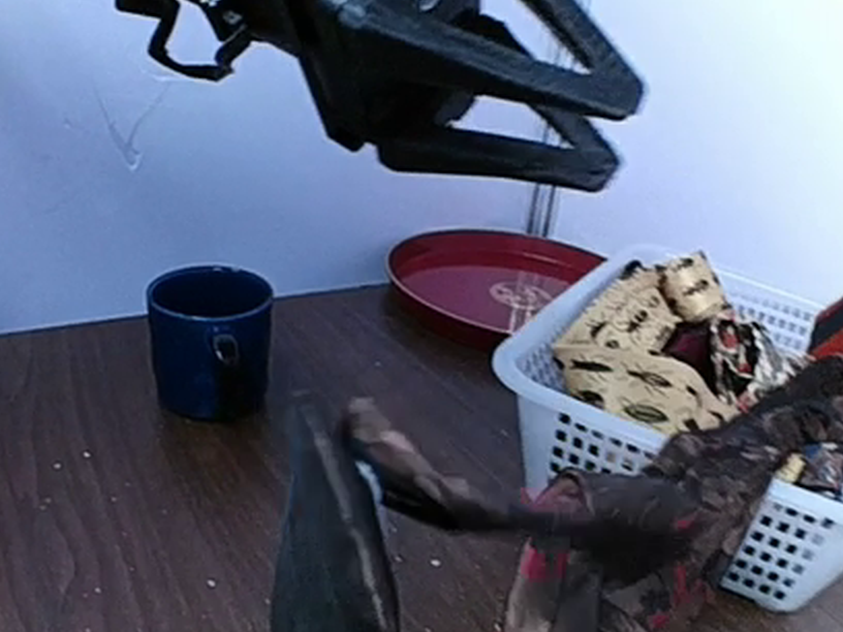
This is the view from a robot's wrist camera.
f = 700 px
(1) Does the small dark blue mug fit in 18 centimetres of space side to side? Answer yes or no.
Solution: Yes.
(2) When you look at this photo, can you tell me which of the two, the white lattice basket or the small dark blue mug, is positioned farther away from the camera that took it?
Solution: The small dark blue mug.
